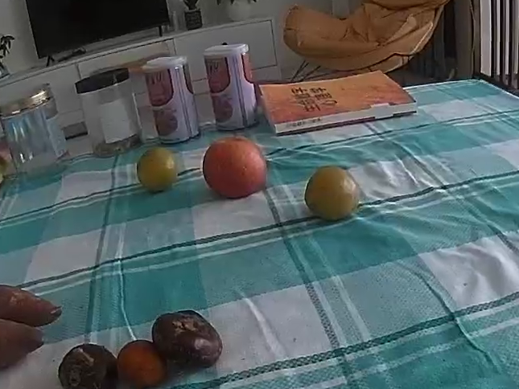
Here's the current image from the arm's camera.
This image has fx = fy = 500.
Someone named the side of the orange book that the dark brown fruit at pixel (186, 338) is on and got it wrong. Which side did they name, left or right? right
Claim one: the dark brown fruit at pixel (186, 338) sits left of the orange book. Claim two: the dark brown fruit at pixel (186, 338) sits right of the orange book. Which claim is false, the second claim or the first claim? the second claim
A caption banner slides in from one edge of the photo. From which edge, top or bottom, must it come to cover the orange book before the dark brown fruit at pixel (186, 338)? top
